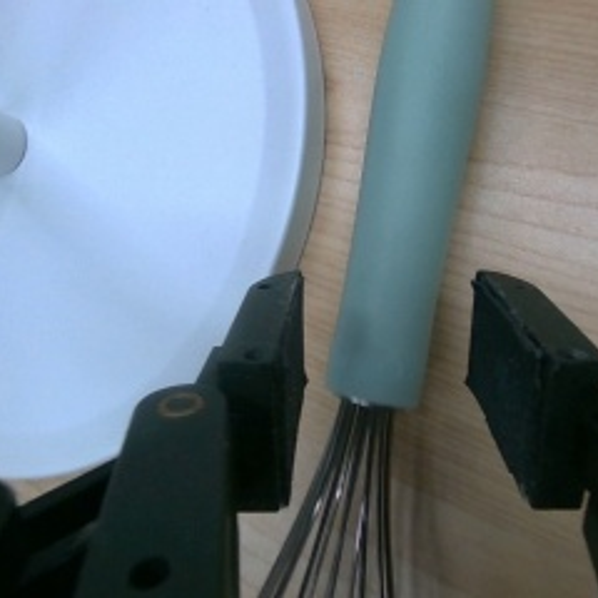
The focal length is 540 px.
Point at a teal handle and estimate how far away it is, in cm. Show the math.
Location: (437, 38)
Edge pixels: (363, 191), (454, 206)
Span in the image = √((454 - 363)² + (206 - 191)²) = 92 px
Physical span ≈ 2.1 cm
Distance from the camera = focal length · physical span / span in the image = 540 · 2.1 / 92 = 12.3 cm
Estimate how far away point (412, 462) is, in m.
0.140
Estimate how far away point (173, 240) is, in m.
0.152
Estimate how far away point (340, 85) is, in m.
0.149
